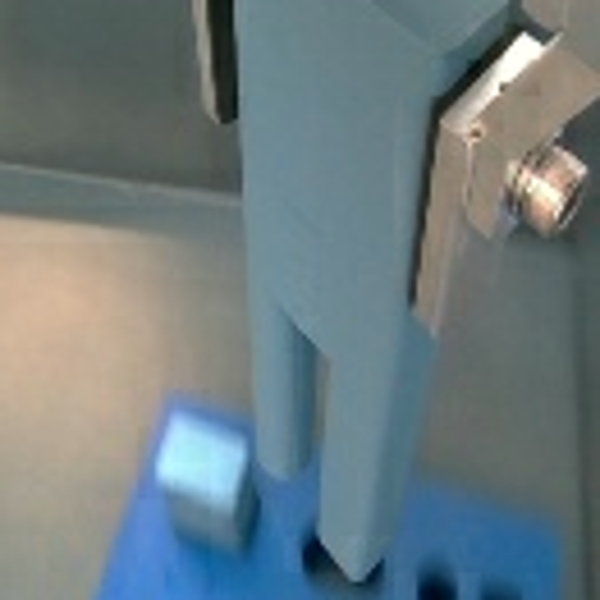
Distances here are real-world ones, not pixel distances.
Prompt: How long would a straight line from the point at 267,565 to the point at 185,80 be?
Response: approx. 250 mm

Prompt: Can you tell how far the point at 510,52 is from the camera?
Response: approx. 108 mm

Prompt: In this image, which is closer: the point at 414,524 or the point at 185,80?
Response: the point at 414,524

